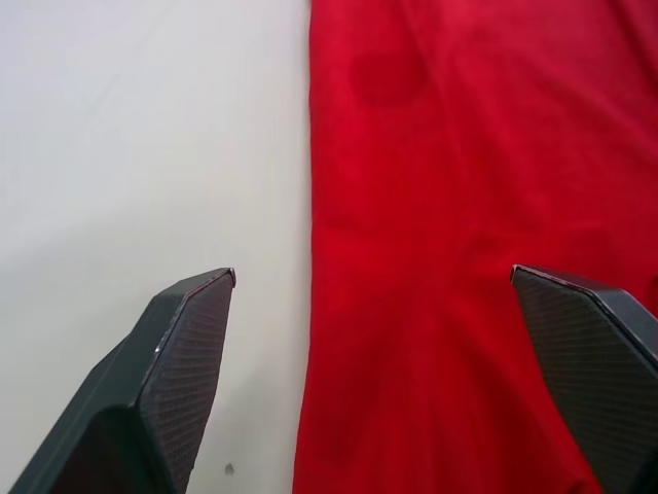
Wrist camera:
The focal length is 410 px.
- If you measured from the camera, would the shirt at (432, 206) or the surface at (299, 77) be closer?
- the shirt at (432, 206)
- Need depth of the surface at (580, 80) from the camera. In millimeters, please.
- 207 mm
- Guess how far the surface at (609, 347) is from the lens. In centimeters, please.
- 6.6 cm
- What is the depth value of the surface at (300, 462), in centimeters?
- 11.7 cm
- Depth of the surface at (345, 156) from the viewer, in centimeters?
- 18.3 cm
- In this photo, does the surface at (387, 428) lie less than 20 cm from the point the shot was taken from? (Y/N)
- Y
